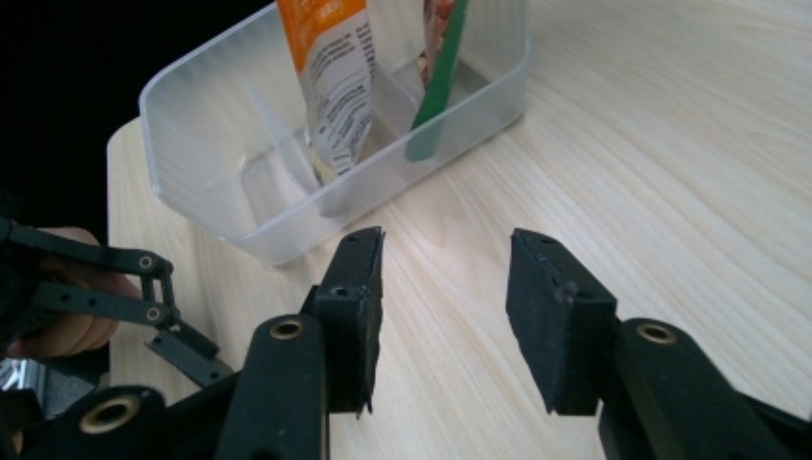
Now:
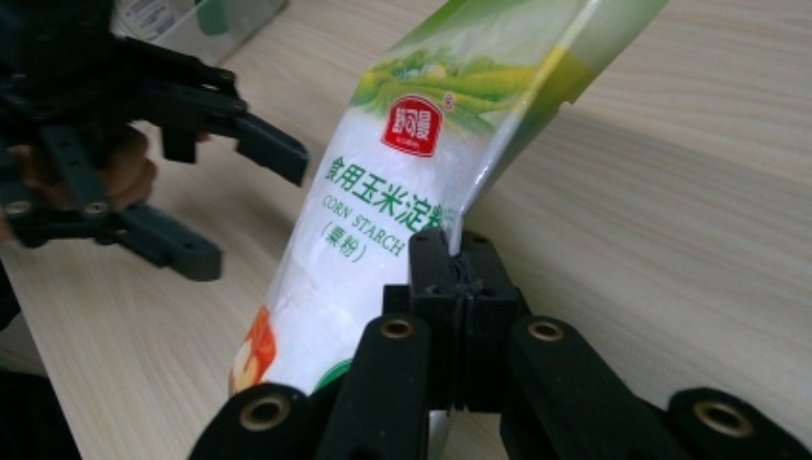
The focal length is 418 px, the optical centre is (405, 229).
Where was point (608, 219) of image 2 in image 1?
out of view
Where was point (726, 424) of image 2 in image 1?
on the gripper
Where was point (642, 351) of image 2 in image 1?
out of view
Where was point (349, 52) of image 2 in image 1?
[616, 270]
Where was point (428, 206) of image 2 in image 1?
out of view
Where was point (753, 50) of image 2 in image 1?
out of view
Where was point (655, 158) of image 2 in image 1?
out of view
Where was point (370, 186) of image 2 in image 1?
out of view
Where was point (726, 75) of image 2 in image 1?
out of view
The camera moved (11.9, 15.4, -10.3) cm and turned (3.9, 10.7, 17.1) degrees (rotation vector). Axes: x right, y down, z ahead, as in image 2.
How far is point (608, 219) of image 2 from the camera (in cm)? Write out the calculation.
Match in image 1: out of view, so can't triangulate
Depth ≈ 20.3 cm
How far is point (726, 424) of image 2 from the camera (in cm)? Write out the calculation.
Match in image 1: it moves with the camera, so can't triangulate
Depth ≈ 5.2 cm
